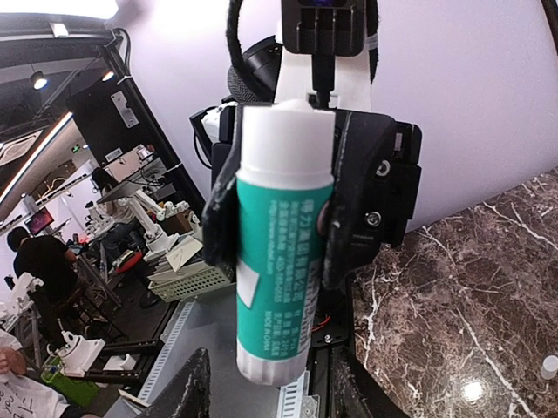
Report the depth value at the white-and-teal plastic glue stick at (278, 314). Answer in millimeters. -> 77 mm.
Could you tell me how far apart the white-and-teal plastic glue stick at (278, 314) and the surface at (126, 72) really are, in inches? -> 28.4 in.
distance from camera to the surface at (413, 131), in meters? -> 0.132 m.
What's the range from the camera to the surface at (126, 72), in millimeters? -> 604 mm.
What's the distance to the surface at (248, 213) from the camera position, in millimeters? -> 69 mm.
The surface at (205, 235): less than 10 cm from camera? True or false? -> True.
